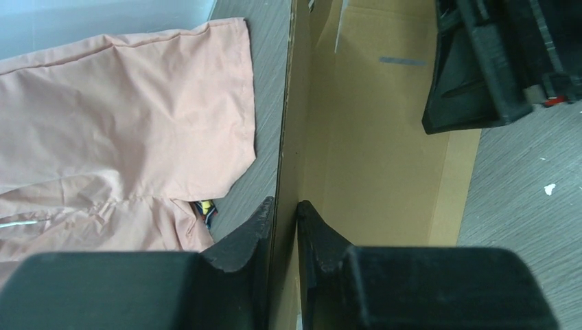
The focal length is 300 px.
After a horizontal flip (left swapped with right), which half of the image would the small white scratch at (548, 188) be in, left or right? -> left
Were the box at (381, 174) exchanged with an item placed at the very middle of the picture, in which direction, right or left, would the item be carried? -> right
